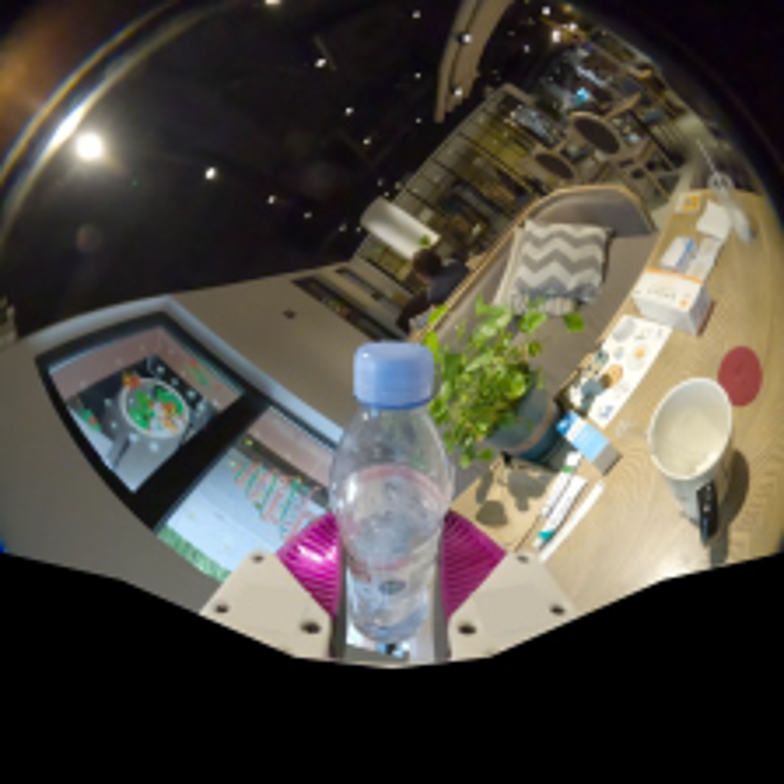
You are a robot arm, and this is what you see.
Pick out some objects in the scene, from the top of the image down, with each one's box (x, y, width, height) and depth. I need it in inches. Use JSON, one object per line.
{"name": "chevron patterned pillow", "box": [508, 220, 104, 95], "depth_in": 40.3}
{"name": "green potted plant", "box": [424, 294, 132, 172], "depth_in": 16.4}
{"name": "display screen", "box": [158, 410, 174, 171], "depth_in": 51.3}
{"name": "blue and white box", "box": [556, 413, 64, 59], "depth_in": 14.8}

